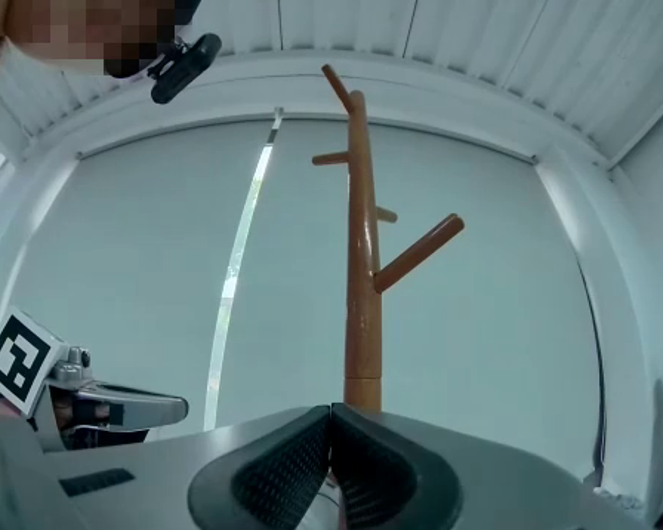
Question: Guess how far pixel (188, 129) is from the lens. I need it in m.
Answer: 1.138m

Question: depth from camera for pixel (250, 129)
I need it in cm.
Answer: 112.6cm

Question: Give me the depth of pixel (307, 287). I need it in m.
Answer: 0.724m

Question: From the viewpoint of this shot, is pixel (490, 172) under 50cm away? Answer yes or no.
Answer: No

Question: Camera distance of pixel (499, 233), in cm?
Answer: 91.3cm

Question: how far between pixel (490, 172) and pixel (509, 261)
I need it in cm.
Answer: 60.8cm

